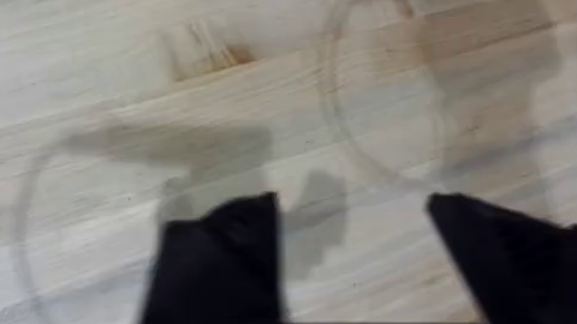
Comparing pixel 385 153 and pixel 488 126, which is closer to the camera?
pixel 385 153

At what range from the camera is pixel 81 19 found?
352mm

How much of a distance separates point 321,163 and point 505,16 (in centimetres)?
24.5

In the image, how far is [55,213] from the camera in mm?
346

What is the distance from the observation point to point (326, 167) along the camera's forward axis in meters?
0.41

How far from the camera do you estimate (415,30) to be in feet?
1.43

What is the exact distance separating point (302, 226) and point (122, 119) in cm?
18.5

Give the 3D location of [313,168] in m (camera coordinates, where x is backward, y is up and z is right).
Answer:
(-0.406, -0.006, 0.022)

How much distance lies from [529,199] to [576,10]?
0.672 ft

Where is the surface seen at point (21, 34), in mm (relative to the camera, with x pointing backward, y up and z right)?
(-339, 103, -216)

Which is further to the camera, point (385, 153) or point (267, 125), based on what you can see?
point (385, 153)

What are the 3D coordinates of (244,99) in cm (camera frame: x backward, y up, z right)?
(-38.9, 5.6, -3.9)

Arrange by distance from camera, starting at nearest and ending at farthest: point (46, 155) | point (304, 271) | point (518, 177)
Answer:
point (46, 155) → point (304, 271) → point (518, 177)

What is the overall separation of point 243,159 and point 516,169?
0.28 meters

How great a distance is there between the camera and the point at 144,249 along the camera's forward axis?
0.36 meters

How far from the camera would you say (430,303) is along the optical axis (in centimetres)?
43.9

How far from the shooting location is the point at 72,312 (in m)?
0.35

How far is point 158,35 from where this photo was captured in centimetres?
36.9

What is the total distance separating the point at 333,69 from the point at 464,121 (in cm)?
14.5

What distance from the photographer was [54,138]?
1.134 ft

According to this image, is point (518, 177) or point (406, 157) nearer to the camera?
point (406, 157)

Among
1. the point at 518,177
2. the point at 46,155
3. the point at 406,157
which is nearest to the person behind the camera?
the point at 46,155

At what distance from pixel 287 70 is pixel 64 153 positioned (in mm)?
205
